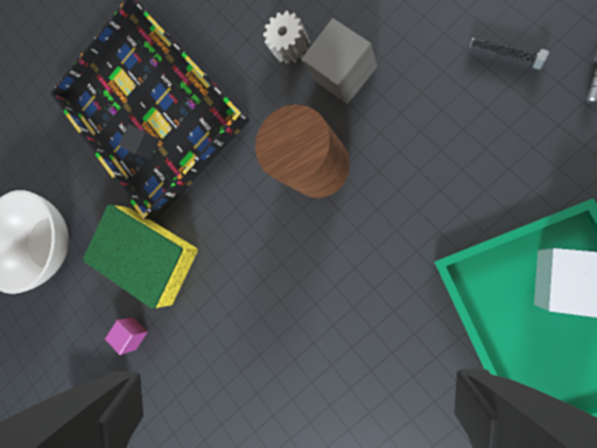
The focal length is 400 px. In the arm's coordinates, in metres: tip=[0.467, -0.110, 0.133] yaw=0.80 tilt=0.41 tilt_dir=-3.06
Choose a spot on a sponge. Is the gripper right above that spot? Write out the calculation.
Sponge: at (140, 256)
Going straight down, the gripper lands at: (377, 314)
Error right in the image ≈ -0.202 m
Error up in the image ≈ 0.048 m
Image right, in the arm's axes = (cos(yaw), sin(yaw)) = (cos(0.80), sin(0.80)) = (0.697, 0.717)
Image up, in the arm's axes = (-sin(yaw), cos(yaw)) = (-0.717, 0.697)
Move = error right × image right + error up × image up = -0.202 × (0.697, 0.717) + 0.048 × (-0.717, 0.697) = (-0.175, -0.111) m
Goal = tip + move = (0.467, -0.110) + (-0.175, -0.111) = (0.292, -0.221) m
Length of the move = √((-0.175)² + (-0.111)²) = 0.207 m
Lined up (within 0.02 m)? 0.207 ≥ 0.02, so no
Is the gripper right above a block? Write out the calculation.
Block: at (567, 281)
Going straight down, the gripper lands at: (377, 314)
Error right in the image ≈ 0.119 m
Error up in the image ≈ 0.029 m
Image right, in the arm's axes = (cos(yaw), sin(yaw)) = (cos(0.80), sin(0.80)) = (0.697, 0.717)
Image up, in the arm's axes = (-sin(yaw), cos(yaw)) = (-0.717, 0.697)
Move = error right × image right + error up × image up = 0.119 × (0.697, 0.717) + 0.029 × (-0.717, 0.697) = (0.062, 0.106) m
Goal = tip + move = (0.467, -0.110) + (0.062, 0.106) = (0.529, -0.004) m
Length of the move = √(0.062² + 0.106²) = 0.123 m
Lined up (within 0.02 m)? 0.123 ≥ 0.02, so no
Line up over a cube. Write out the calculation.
Cube: at (341, 61)
Going straight down, the gripper lands at: (377, 314)
Error right in the image ≈ -0.017 m
Error up in the image ≈ 0.191 m
Image right, in the arm's axes = (cos(yaw), sin(yaw)) = (cos(0.80), sin(0.80)) = (0.697, 0.717)
Image up, in the arm's axes = (-sin(yaw), cos(yaw)) = (-0.717, 0.697)
Move = error right × image right + error up × image up = -0.017 × (0.697, 0.717) + 0.191 × (-0.717, 0.697) = (-0.149, 0.121) m
Goal = tip + move = (0.467, -0.110) + (-0.149, 0.121) = (0.318, 0.011) m
Length of the move = √((-0.149)² + 0.121²) = 0.192 m
Lined up before the move (within 0.02 m)? 0.192 ≥ 0.02, so no
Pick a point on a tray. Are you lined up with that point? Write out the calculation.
Tray: at (511, 312)
Going straight down, the gripper lands at: (377, 314)
Error right in the image ≈ 0.094 m
Error up in the image ≈ 0.005 m
Image right, in the arm's axes = (cos(yaw), sin(yaw)) = (cos(0.80), sin(0.80)) = (0.697, 0.717)
Image up, in the arm's axes = (-sin(yaw), cos(yaw)) = (-0.717, 0.697)
Move = error right × image right + error up × image up = 0.094 × (0.697, 0.717) + 0.005 × (-0.717, 0.697) = (0.062, 0.071) m
Goal = tip + move = (0.467, -0.110) + (0.062, 0.071) = (0.529, -0.039) m
Length of the move = √(0.062² + 0.071²) = 0.094 m
Lined up (within 0.02 m)? 0.094 ≥ 0.02, so no
